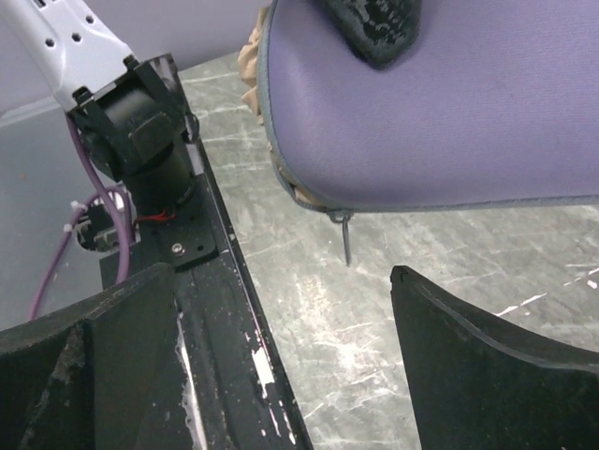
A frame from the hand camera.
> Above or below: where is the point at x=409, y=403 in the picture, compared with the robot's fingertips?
Below
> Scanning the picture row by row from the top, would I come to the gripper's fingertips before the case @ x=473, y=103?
No
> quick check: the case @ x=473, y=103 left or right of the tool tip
Right
